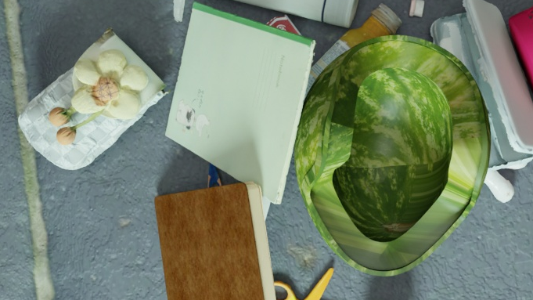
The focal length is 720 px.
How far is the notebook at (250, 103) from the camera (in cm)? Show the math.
Edge pixels: (301, 36), (263, 203)
Actual span: about 20.1 cm
Apparent span = sqrt((301 - 263)^2 + (203 - 36)^2) = 171 px
Distance from the camera = focal length * actual span / apparent span = 720 * 20.1 / 171 = 84.6 cm
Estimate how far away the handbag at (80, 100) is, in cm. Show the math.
Edge pixels: (37, 152), (140, 58)
Actual span: about 17.4 cm
Apparent span = sqrt((140 - 37)^2 + (152 - 58)^2) = 139 px
Distance from the camera = focal length * actual span / apparent span = 720 * 17.4 / 139 = 90.1 cm
